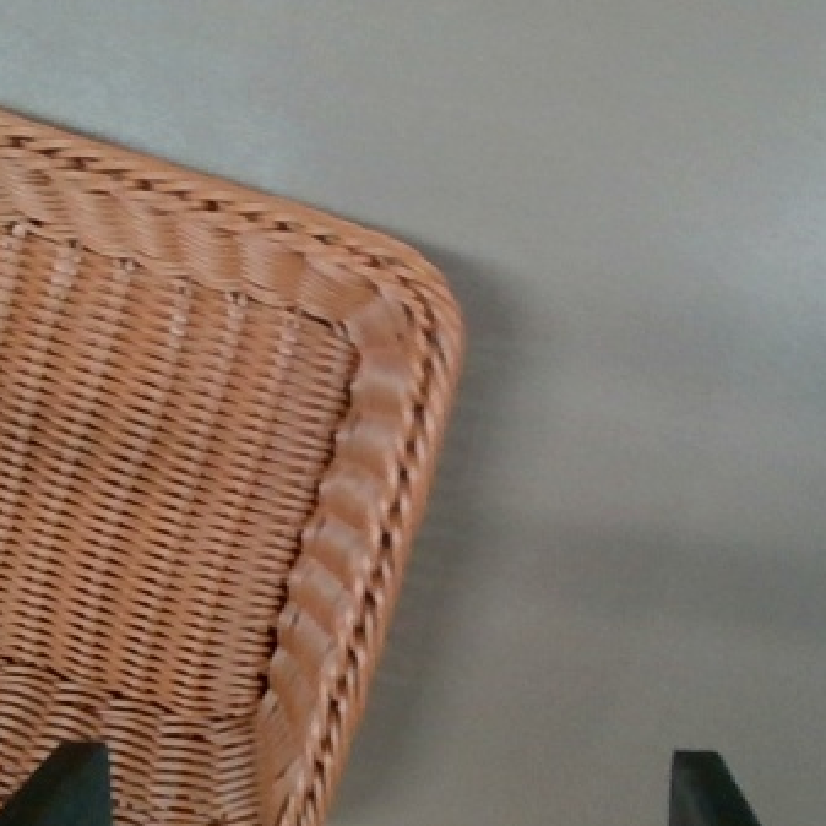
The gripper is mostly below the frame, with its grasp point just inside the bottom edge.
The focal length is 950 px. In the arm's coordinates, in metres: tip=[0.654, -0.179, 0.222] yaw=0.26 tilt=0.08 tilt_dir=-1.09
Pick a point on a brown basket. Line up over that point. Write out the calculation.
Brown basket: pixel (47, 425)
Where the gripper would land: (412, 548)
Offset right in the image: about -0.143 m
Offset up in the image: about 0.038 m
Image right, in the arm's axes = (cos(yaw), sin(yaw)) = (cos(0.26), sin(0.26)) = (0.966, 0.257)
Image up, in the arm's axes = (-sin(yaw), cos(yaw)) = (-0.257, 0.966)
Move = offset right * image right + offset up * image up = -0.143 * (0.966, 0.257) + 0.038 * (-0.257, 0.966) = (-0.148, 0.000) m
Target = tip + move = (0.654, -0.179) + (-0.148, 0.000) = (0.506, -0.179) m
Length of the move = sqrt((-0.148)^2 + 0.000^2) = 0.148 m
Lined up before moving (within 0.02 m)? 0.148 >= 0.02, so no
